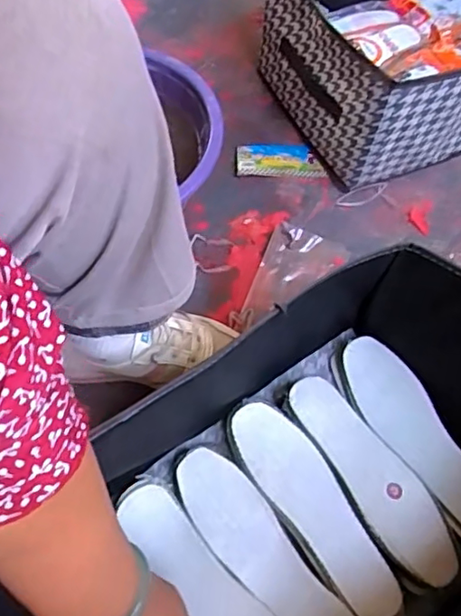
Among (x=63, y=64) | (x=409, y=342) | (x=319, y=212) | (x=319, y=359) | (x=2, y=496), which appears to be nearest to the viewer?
(x=63, y=64)

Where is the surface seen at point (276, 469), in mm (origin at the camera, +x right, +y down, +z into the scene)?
(44, 156, 574)

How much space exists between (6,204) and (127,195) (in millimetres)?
68

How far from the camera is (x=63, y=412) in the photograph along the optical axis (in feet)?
0.971

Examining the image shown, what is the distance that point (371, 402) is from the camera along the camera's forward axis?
0.639 m

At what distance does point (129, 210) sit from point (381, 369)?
0.395m

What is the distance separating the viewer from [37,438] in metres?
0.282

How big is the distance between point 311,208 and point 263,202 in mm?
64

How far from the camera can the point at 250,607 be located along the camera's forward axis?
52.2 centimetres

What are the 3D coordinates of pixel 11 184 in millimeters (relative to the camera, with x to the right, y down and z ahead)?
(-100, -57, 263)

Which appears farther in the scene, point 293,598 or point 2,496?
point 293,598

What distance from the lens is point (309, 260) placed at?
716mm

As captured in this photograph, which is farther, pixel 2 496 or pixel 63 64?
pixel 2 496

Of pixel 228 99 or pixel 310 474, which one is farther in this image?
pixel 228 99

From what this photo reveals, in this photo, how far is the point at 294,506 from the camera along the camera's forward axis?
1.848 ft

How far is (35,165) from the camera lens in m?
0.255

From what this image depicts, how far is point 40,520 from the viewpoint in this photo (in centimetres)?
31.2

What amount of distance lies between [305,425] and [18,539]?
0.336 meters

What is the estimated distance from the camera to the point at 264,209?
76.5 cm

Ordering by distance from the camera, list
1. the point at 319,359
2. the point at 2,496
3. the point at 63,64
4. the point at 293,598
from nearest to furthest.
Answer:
the point at 63,64 < the point at 2,496 < the point at 293,598 < the point at 319,359

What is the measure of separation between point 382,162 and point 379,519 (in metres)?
0.419

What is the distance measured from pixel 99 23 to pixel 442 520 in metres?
0.521

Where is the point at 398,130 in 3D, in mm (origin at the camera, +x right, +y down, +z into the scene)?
(197, -209, 669)
